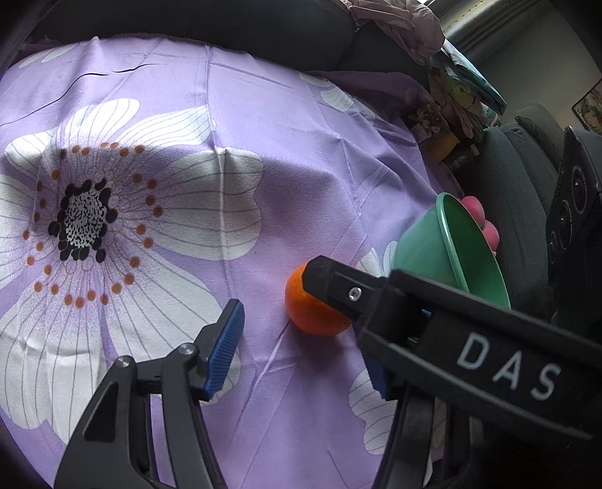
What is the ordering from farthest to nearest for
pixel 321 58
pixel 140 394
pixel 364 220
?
pixel 321 58
pixel 364 220
pixel 140 394

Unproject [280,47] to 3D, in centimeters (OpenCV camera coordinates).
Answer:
(-4.1, -39.5, 33.2)

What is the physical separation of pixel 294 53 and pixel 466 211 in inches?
16.99

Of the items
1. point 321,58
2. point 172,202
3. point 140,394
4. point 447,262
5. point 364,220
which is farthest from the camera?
point 321,58

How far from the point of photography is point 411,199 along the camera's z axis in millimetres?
308

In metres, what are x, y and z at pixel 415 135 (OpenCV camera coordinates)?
(0.288, -0.282, 0.487)

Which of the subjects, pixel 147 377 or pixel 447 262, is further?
pixel 447 262

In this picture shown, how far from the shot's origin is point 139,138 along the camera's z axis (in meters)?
0.105

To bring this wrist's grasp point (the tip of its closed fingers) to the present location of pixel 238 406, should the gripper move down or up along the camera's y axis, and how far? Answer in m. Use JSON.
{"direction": "down", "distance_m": 0.052}

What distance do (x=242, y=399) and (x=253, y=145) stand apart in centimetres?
16.6

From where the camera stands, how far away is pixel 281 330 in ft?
0.444

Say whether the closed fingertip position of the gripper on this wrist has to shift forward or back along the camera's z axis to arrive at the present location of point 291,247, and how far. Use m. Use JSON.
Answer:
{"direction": "forward", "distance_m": 0.029}

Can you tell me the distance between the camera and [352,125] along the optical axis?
12.56 inches

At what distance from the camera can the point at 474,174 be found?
578mm

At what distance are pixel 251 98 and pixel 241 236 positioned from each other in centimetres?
18.3

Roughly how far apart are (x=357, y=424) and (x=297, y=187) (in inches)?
6.82

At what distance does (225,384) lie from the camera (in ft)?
0.342

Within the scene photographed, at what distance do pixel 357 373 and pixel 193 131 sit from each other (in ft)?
0.644

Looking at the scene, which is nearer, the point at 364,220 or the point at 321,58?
the point at 364,220

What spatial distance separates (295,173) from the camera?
0.162 meters

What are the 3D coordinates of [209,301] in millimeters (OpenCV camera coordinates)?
(-53, 31, 121)

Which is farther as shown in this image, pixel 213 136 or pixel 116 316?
pixel 213 136

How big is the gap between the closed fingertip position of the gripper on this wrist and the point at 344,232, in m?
0.067

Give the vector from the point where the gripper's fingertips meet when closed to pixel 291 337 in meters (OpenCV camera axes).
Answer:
(-0.006, 0.021, 0.005)

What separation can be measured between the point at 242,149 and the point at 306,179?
5.3 centimetres

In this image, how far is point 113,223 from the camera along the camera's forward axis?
0.099m

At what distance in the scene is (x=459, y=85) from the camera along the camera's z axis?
0.391 meters
